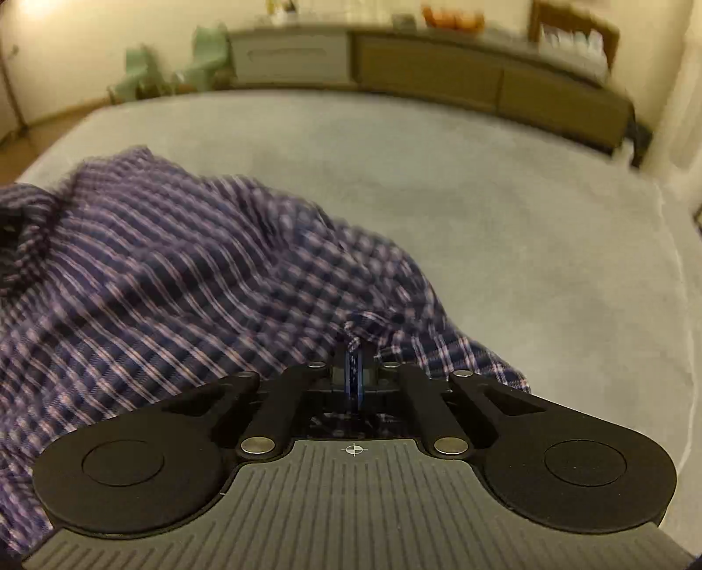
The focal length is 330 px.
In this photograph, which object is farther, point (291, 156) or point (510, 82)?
point (510, 82)

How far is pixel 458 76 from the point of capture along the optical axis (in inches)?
38.56

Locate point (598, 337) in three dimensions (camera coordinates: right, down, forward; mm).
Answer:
(190, 43, 208)

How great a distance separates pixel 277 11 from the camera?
1.22m

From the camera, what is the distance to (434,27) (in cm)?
103.8

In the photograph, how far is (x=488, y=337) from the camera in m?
0.22

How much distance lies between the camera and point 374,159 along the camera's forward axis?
14.59 inches

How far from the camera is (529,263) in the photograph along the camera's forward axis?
0.26 metres

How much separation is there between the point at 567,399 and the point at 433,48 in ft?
3.99

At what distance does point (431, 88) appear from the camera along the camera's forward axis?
1.06 meters

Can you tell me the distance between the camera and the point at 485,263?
26.1 centimetres

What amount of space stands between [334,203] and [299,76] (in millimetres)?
1236

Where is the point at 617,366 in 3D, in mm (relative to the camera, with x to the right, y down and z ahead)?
(201, 64, 190)

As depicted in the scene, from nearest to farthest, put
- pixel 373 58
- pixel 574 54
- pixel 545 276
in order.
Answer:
pixel 545 276, pixel 574 54, pixel 373 58

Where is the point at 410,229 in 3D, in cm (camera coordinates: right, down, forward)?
(4.5, -4.9, 29.0)

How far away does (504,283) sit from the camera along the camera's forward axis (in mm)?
248

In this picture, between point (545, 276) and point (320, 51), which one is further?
point (320, 51)

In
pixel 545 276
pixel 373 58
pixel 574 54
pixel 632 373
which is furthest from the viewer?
pixel 373 58

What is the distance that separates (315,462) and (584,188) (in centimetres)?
43.8

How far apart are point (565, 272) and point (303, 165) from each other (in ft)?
1.01

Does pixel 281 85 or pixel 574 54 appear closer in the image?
pixel 574 54

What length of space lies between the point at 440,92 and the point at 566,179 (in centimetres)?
91.7

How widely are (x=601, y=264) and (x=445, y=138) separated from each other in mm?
264
